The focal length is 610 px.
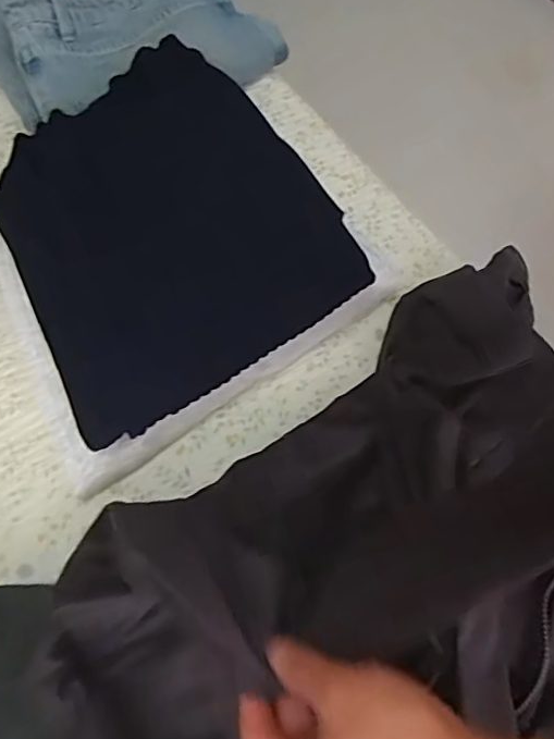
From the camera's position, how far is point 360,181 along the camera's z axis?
2.023 ft

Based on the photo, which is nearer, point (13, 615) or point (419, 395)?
point (13, 615)

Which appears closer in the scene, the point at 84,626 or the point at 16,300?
the point at 84,626

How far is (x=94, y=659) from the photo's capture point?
0.42 m

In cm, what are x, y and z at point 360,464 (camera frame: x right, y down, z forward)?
(6.6, 6.6, 49.4)

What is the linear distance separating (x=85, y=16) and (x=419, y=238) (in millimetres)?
423

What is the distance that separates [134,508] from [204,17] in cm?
50.9

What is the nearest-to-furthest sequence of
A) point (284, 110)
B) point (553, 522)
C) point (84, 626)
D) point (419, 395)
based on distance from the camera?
point (553, 522), point (84, 626), point (419, 395), point (284, 110)

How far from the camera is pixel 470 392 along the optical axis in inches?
20.03

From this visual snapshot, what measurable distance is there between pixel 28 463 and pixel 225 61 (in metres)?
0.46

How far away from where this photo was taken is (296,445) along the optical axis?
1.638 ft

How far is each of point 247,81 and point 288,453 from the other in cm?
42.8

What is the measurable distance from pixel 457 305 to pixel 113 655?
0.37m

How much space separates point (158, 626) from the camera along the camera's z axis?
425 millimetres

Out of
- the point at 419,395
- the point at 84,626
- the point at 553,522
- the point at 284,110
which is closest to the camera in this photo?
the point at 553,522

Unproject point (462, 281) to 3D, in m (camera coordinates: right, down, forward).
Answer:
(0.172, -0.089, 0.560)

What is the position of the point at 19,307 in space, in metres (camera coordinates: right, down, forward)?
(-0.210, -0.057, 0.498)

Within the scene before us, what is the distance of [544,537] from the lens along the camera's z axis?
14.34 inches

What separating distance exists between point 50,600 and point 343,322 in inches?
12.20

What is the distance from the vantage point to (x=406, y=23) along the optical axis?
1.54m

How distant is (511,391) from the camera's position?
523 mm

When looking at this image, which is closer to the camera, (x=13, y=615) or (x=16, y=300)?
(x=13, y=615)

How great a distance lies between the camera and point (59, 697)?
37.5 cm
